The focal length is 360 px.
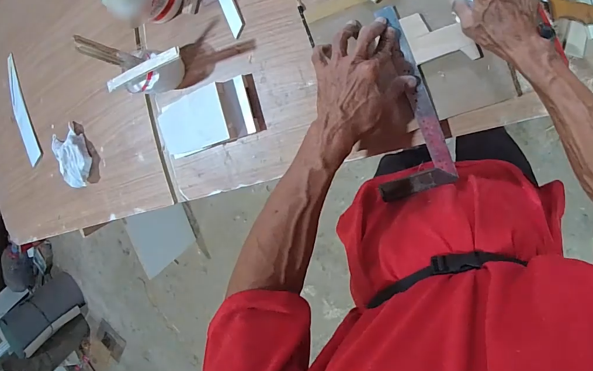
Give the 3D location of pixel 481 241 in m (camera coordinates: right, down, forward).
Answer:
(0.200, 0.065, 0.355)

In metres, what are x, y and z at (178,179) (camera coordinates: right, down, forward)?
(-0.204, -0.007, 0.596)

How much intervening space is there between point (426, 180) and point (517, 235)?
0.158 metres

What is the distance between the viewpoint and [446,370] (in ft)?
0.631

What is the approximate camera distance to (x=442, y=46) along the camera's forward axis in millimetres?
410

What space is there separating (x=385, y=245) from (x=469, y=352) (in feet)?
0.762

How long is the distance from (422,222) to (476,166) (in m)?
0.174

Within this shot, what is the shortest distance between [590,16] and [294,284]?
19.93 inches

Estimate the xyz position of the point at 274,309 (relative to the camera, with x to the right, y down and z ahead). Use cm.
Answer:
(-2.6, 11.8, 33.2)

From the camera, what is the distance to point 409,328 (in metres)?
0.259

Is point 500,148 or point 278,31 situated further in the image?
point 500,148

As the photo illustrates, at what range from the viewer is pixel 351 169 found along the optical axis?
1.251m

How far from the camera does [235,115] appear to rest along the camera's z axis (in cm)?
51.5

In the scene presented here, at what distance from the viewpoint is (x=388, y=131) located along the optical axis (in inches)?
18.29

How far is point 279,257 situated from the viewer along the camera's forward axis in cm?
35.7

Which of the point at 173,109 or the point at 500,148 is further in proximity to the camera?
the point at 500,148

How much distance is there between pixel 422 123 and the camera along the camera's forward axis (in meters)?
0.445

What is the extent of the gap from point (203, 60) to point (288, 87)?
0.148 meters

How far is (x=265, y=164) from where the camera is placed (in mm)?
543

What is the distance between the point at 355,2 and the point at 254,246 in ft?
1.102
